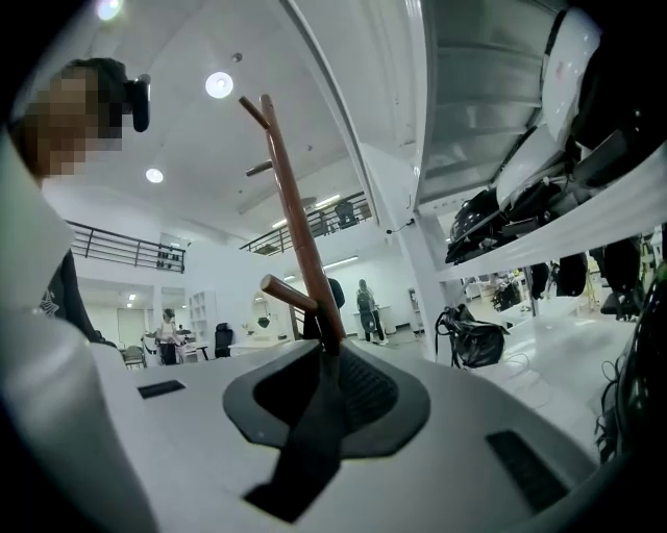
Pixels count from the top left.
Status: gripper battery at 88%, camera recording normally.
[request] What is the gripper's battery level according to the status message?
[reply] The gripper's battery is at 88%.
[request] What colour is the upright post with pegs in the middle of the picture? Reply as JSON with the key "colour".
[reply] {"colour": "brown"}
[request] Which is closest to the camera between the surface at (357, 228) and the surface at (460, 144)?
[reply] The surface at (460, 144)
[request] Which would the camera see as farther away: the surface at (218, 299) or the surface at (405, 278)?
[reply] The surface at (405, 278)
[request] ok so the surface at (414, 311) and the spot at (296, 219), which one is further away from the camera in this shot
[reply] The surface at (414, 311)
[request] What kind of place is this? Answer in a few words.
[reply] A large indoor room with an upper level
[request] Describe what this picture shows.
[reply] A wide-angle view of a bright, white indoor space, with a pegged upright post in the centre, shelves holding gear on the right, and a few people around the room.
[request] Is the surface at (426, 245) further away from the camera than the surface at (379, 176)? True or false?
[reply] False
